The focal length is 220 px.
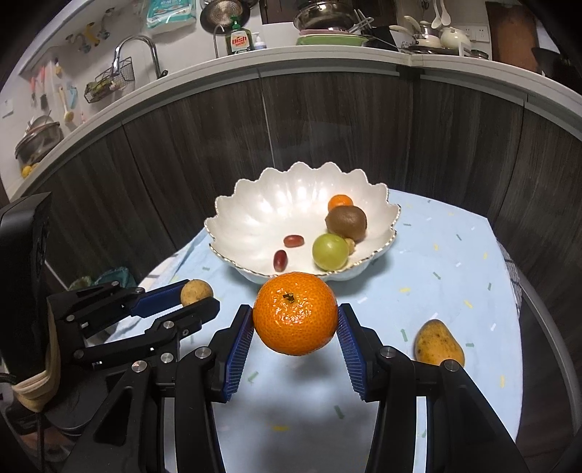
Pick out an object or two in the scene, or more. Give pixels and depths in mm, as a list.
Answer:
- orange [295, 318]: 99 mm

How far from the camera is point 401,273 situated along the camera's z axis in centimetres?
28.8

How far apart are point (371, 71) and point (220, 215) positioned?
1.807 ft

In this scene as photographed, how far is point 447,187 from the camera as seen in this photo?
0.49 metres

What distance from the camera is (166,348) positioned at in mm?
100

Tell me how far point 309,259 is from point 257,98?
43.4 cm

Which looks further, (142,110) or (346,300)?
(142,110)

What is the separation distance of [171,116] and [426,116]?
0.69 meters

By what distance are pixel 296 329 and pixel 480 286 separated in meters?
0.30

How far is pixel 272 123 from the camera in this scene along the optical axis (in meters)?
0.51

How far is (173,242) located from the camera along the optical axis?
0.70 meters

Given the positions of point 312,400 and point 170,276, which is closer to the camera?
point 312,400

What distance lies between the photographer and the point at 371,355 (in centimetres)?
7.6

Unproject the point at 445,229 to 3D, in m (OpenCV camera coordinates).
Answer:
(0.274, -0.039, 0.338)

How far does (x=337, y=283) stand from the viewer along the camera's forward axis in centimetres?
29.3

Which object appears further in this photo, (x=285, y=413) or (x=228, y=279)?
(x=228, y=279)

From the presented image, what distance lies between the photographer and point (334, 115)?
522 mm

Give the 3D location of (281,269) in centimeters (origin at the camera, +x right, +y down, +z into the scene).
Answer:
(-1.7, 2.5, 30.5)
